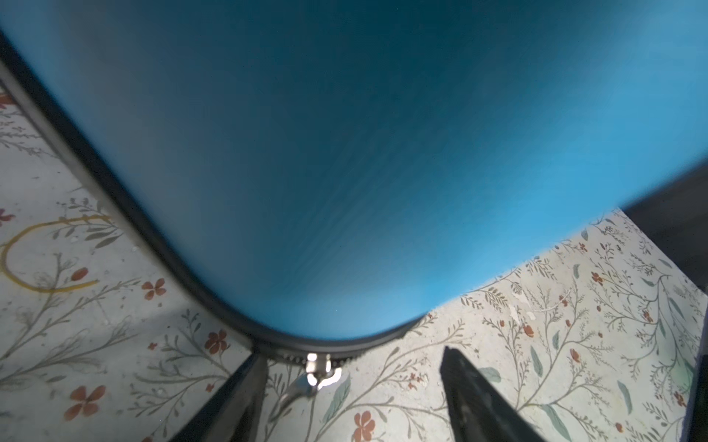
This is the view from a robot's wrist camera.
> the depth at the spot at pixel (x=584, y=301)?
Approximately 299 mm
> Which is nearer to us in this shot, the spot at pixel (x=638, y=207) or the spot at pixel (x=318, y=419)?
The spot at pixel (x=318, y=419)
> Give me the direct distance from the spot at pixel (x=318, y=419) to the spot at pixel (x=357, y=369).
Approximately 36 mm
